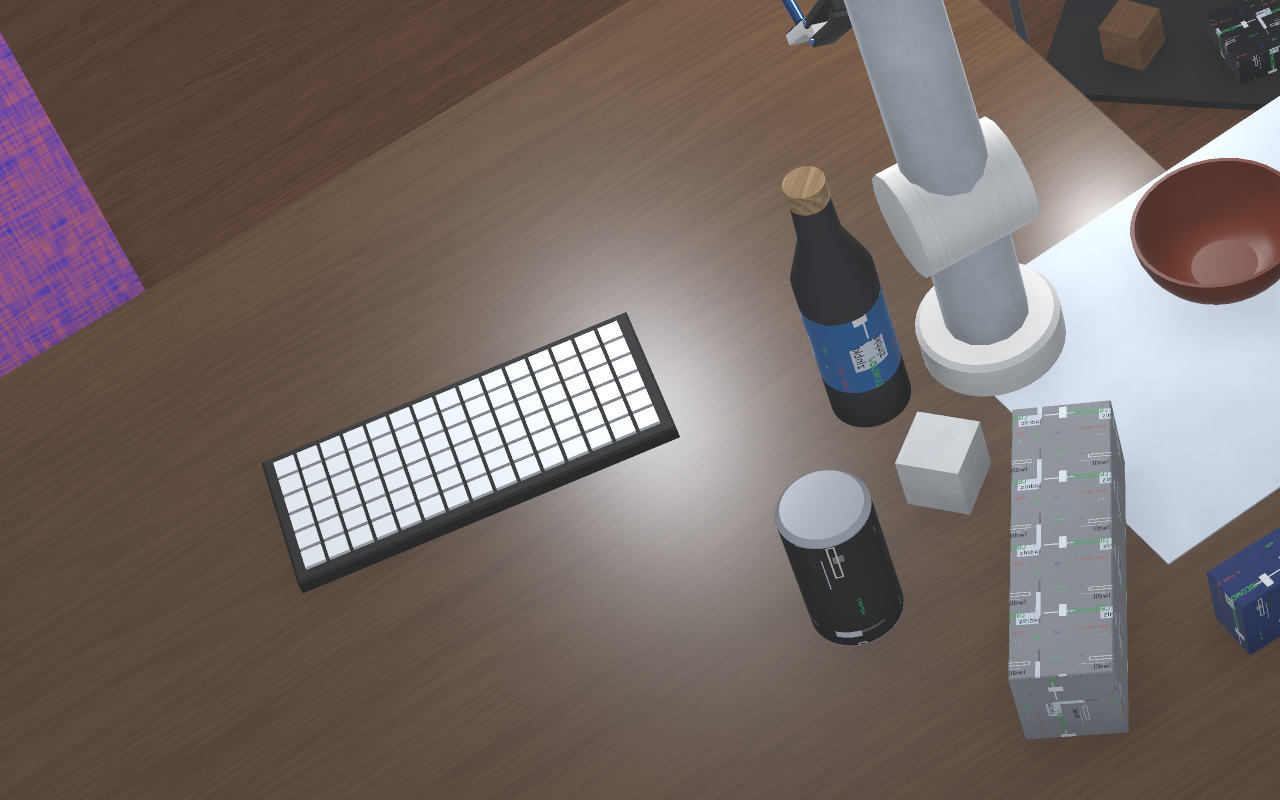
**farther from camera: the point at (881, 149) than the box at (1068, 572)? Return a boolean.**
true

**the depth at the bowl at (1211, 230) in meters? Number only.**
2.37

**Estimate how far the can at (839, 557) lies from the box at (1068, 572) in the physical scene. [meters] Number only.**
0.15

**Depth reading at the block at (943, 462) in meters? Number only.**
2.24

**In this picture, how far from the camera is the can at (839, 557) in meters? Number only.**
2.14

